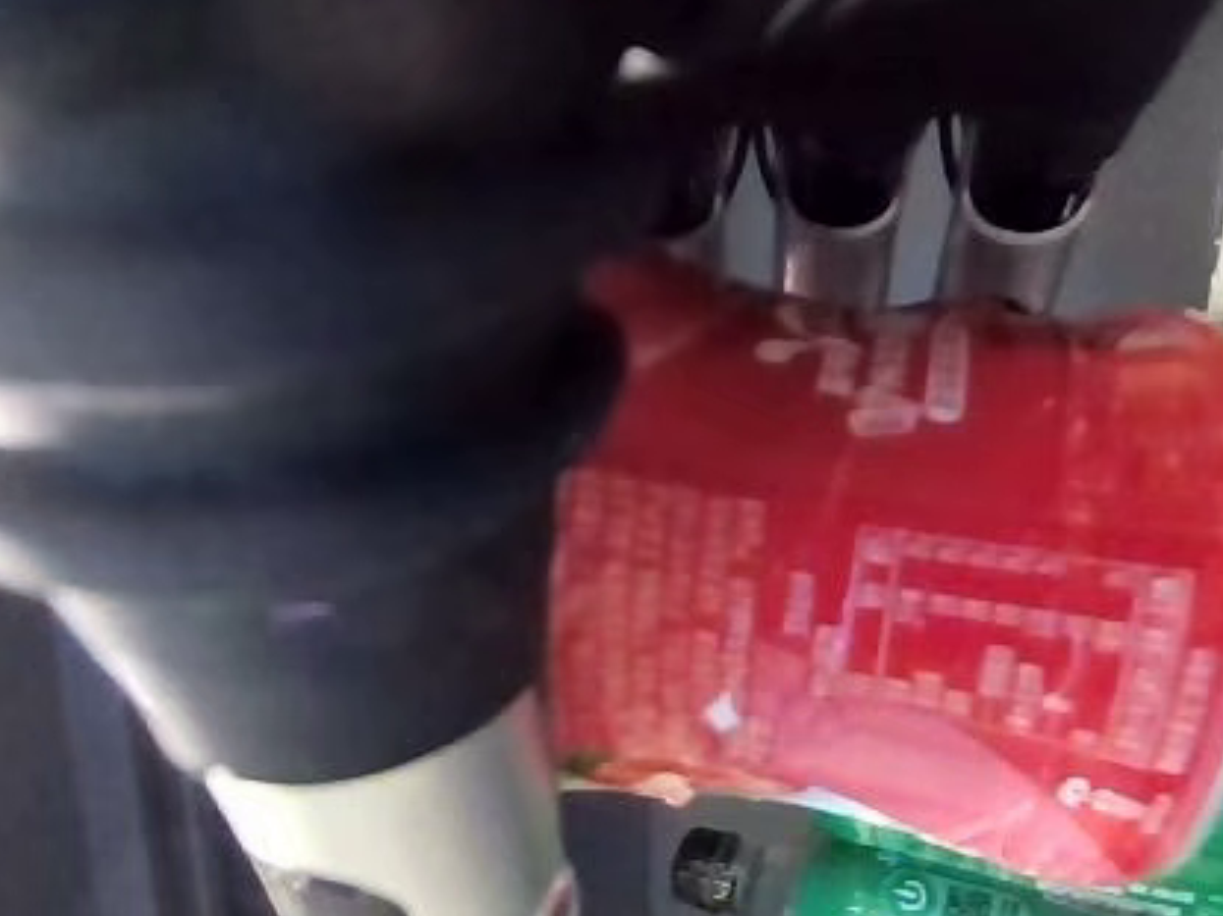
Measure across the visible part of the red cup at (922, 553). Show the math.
True size ~ 5.6 cm
Opposite edges: (893, 823), (950, 305)
Apparent size = sqrt((950 - 893)**2 + (823 - 305)**2) = 521 px
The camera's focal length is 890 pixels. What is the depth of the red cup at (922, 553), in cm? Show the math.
Depth = focal length * true size / apparent size = 890 * 5.6 / 521 = 9.6 cm
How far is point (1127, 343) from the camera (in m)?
0.092
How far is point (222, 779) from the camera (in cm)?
7.2
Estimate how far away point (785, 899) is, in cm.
31.9
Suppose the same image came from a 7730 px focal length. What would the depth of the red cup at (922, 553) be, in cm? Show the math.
Depth = focal length * true size / apparent size = 7730 * 5.6 / 521 = 83.1 cm
